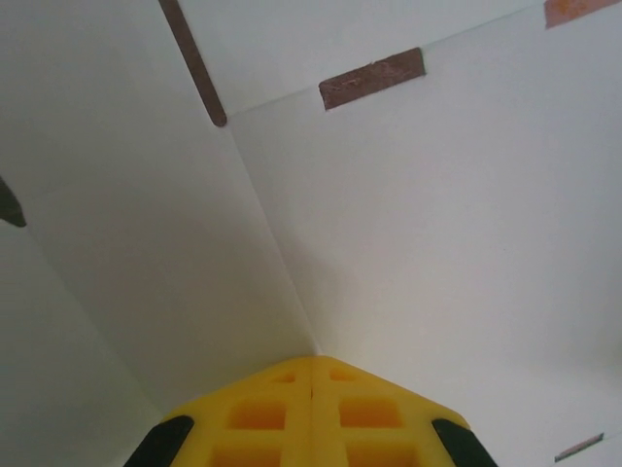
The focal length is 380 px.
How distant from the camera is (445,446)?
56 millimetres

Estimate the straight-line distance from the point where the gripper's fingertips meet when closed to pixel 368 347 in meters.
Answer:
0.02

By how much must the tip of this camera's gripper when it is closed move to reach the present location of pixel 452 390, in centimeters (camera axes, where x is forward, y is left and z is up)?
(1.6, -4.1, -1.0)

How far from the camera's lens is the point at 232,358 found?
90 millimetres

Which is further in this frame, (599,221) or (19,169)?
(599,221)

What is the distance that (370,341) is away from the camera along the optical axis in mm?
97

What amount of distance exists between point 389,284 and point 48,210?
2.90 inches

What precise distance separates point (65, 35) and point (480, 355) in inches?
4.72

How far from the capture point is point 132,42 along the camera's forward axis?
65mm

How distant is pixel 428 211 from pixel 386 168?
0.049 feet

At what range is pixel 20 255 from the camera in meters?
0.07

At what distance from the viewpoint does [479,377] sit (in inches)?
4.33

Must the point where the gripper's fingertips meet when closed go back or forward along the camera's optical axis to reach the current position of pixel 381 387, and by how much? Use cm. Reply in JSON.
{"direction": "back", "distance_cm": 2.0}

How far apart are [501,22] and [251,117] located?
5.4cm

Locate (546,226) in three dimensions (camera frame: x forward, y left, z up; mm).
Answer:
(96, -61, 2)

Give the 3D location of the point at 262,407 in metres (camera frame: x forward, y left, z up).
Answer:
(0.071, 0.008, -0.032)

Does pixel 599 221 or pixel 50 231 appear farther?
pixel 599 221

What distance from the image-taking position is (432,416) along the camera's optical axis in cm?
6.4

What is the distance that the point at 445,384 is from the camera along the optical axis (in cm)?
10.8

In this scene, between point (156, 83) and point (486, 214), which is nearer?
point (156, 83)

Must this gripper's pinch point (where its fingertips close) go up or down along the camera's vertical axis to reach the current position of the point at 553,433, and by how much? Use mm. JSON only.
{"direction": "down", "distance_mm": 32}

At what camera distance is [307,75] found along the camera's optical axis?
7.2 cm

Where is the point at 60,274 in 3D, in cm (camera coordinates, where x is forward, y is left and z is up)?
(7.6, 4.9, -0.8)

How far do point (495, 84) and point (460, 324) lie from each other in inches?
2.34

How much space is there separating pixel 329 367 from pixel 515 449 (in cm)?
8.8
